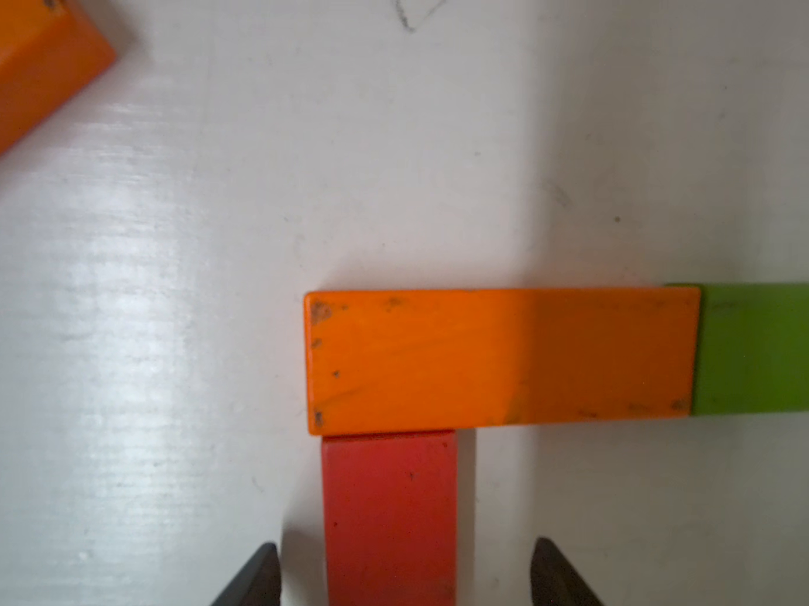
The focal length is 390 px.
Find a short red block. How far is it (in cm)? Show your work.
Pixel: (388, 565)
Edges: (326, 569), (457, 564)
Span in pixels = √((457 − 326)² + (569 − 564)²) = 131 px
Actual span ≈ 3.0 cm
Depth = focal length × actual span ÷ span in pixels = 390 × 3.0 ÷ 131 = 8.9 cm
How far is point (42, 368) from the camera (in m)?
0.085
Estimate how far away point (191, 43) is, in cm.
7.9
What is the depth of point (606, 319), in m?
0.086
